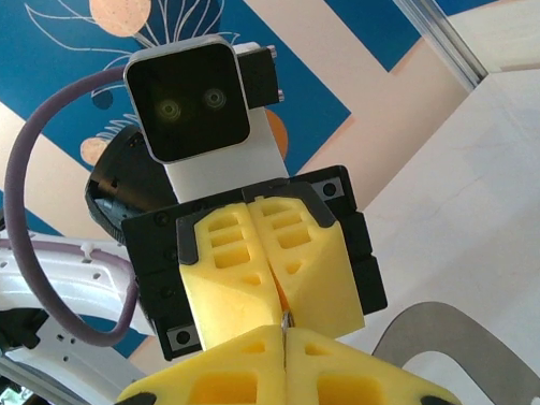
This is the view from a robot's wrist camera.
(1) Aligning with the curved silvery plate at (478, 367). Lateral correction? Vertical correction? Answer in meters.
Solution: right 0.189 m, down 0.263 m
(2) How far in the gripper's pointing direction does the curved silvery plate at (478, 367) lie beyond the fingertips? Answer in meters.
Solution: 0.224 m
